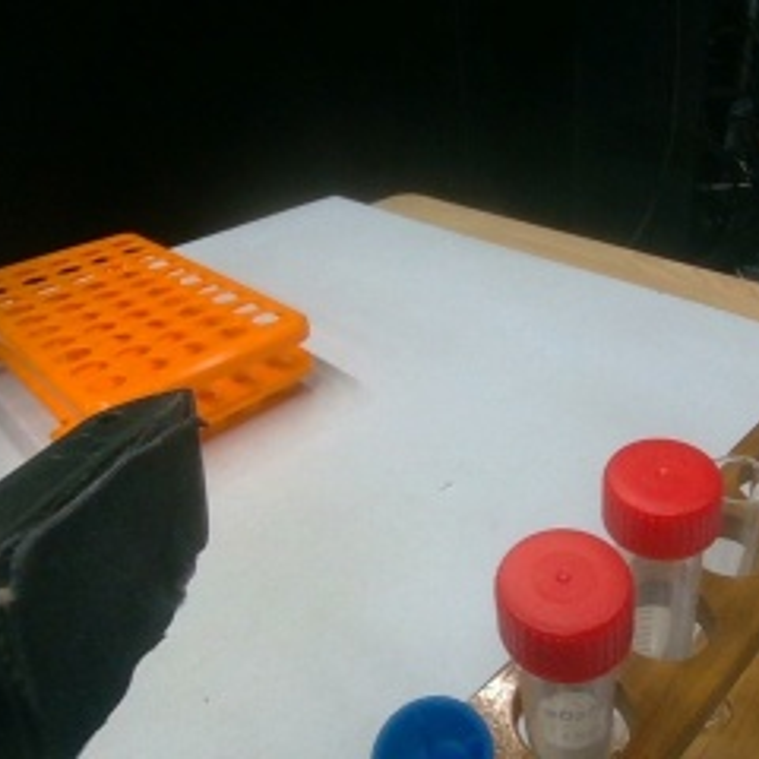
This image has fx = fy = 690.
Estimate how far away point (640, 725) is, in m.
0.129
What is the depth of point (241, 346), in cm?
35.6
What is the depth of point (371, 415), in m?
0.376
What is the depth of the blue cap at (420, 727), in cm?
10.0
